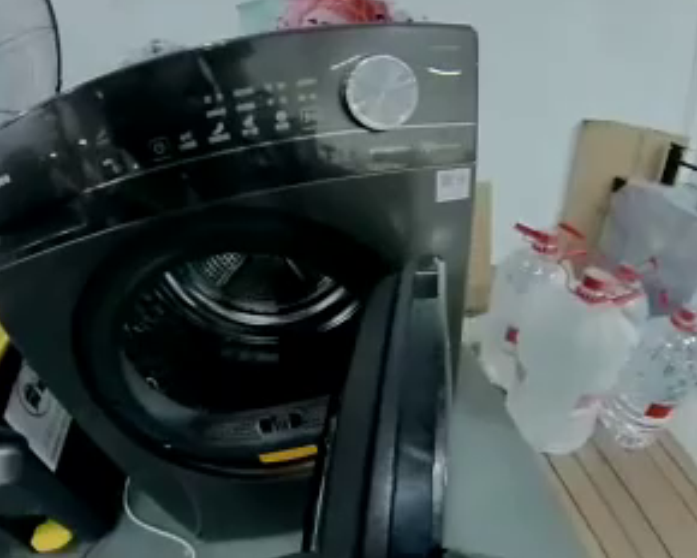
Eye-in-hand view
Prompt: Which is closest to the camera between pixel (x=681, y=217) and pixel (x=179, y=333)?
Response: Pixel (x=179, y=333).

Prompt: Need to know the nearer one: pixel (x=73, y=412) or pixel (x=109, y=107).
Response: Pixel (x=109, y=107).

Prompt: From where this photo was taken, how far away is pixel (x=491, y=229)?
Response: 1281 mm.

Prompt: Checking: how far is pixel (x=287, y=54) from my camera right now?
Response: 304 mm.

